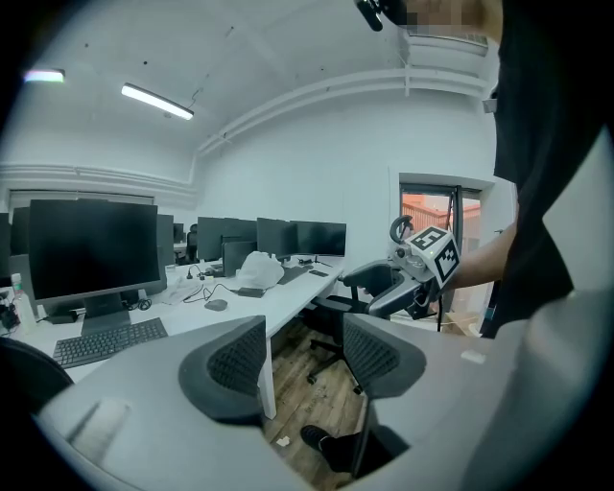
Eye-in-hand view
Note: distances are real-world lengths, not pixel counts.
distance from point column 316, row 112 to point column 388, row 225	1.90 m
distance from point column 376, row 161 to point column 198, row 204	4.01 m
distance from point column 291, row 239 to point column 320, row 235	0.34 m
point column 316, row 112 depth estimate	1.67 m
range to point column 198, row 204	3.17 m
